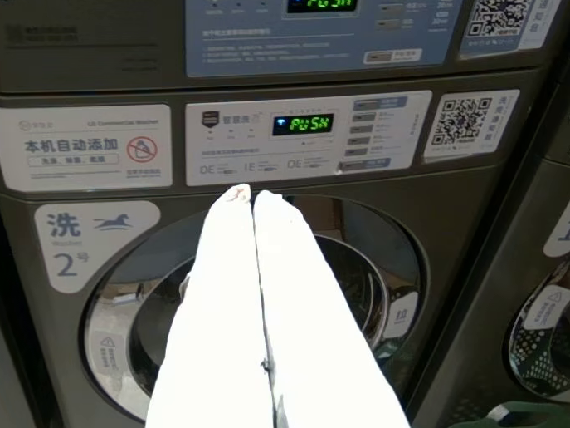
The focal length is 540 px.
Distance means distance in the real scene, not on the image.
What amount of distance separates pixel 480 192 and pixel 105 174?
496 mm

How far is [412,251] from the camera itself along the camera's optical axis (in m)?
0.810

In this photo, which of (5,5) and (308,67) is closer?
(5,5)

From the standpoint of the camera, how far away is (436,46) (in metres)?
0.603

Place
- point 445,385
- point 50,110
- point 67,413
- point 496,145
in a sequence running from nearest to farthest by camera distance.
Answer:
point 50,110, point 496,145, point 67,413, point 445,385

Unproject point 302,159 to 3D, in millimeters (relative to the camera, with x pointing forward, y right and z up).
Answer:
(640, 17, 61)

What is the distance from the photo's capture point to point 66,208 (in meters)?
0.599

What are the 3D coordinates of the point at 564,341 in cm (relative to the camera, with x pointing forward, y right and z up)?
(100.9, 47.7, -22.4)

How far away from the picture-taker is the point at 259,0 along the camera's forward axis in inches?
20.12

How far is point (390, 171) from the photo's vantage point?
0.696 meters

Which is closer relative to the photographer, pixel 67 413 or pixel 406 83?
pixel 406 83

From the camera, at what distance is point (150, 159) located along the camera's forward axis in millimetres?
585

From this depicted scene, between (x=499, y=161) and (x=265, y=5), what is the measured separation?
39.6 cm

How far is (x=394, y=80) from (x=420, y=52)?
0.118ft

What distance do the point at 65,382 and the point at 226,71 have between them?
0.559 m

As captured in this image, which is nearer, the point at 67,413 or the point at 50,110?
the point at 50,110

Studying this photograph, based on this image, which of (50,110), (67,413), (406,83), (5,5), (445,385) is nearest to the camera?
(5,5)

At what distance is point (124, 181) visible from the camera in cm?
59.6

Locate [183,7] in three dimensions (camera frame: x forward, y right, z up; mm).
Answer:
(495, -93, 186)

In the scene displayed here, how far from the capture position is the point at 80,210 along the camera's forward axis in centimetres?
60.4

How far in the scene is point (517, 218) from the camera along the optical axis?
834 mm

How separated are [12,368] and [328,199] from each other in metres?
0.555

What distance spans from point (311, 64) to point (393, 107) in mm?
119
